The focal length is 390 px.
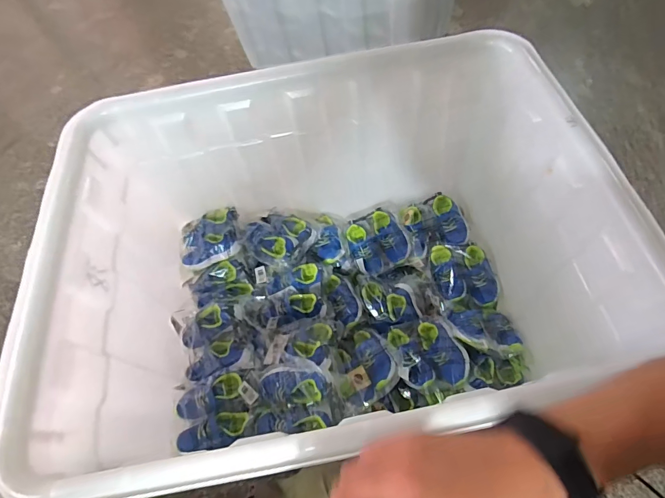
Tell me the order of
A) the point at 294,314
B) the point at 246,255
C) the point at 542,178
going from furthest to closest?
the point at 246,255
the point at 294,314
the point at 542,178

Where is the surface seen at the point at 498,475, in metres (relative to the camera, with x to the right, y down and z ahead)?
(0.103, 0.140, 0.228)

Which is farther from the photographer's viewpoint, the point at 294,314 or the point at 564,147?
the point at 294,314

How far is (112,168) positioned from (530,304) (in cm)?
98.4

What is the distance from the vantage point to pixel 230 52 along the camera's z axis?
6.662ft

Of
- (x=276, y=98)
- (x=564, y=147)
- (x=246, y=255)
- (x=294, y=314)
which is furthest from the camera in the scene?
(x=246, y=255)

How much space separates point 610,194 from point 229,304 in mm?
800

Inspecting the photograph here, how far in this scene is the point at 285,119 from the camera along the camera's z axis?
89.3 centimetres

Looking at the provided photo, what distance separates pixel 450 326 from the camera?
0.945 m

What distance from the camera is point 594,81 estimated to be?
1615mm

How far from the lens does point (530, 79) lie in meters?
0.734

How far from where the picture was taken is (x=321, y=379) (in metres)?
0.808

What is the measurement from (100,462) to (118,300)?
289mm

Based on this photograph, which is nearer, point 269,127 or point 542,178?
point 542,178

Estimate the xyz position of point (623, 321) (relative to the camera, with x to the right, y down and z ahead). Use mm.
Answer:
(465, 115, 586)

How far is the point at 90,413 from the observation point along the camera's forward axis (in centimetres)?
64.5

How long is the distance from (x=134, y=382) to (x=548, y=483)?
0.759 m

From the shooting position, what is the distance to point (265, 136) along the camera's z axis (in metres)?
0.926

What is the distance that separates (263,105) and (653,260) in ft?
2.528

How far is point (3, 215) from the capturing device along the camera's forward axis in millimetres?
1751

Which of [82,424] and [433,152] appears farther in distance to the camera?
[433,152]

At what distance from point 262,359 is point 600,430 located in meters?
0.782

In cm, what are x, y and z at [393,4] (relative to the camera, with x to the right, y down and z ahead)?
(20.7, -81.3, 132.5)
